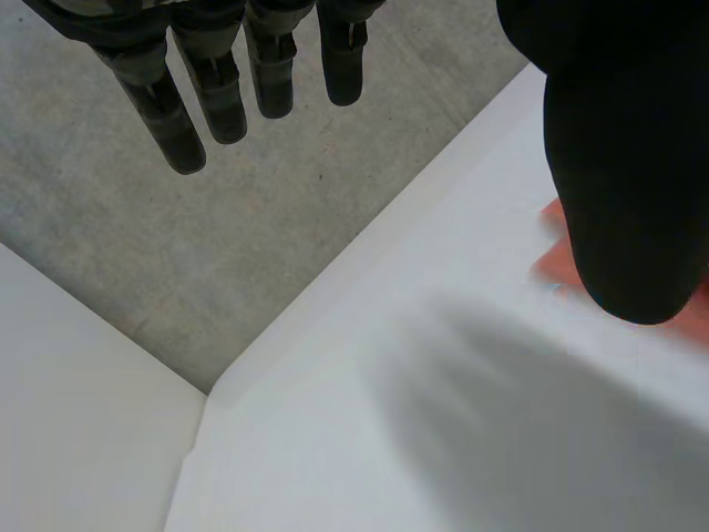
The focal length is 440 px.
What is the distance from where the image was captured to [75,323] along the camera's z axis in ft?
1.83

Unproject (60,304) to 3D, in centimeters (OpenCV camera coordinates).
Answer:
(-38.5, 4.5, 56.3)

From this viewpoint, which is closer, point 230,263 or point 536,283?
point 536,283

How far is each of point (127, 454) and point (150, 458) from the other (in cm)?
2.7

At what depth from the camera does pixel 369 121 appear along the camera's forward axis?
0.62 meters

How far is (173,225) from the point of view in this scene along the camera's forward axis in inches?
23.88

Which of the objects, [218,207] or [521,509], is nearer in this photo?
[521,509]

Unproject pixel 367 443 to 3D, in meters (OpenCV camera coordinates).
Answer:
(0.007, 0.107, 0.266)

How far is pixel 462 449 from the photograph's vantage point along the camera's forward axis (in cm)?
20.9

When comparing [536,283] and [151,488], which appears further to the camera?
[151,488]

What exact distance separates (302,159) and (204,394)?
1.263ft

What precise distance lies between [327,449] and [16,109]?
0.57m

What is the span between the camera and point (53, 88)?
54.0cm

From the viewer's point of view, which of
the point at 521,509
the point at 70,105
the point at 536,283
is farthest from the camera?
the point at 70,105

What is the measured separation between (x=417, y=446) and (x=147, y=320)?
52.1 cm

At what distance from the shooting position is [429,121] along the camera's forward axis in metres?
0.64

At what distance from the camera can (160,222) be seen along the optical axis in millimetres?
602

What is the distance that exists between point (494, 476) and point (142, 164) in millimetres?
573

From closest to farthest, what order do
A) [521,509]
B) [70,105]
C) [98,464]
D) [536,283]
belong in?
[521,509]
[536,283]
[98,464]
[70,105]

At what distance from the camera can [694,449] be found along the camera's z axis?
0.460 feet

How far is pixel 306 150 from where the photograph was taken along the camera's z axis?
24.27 inches

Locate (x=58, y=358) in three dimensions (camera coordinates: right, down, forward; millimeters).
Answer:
(-337, 101, 488)

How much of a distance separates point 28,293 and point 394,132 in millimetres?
526
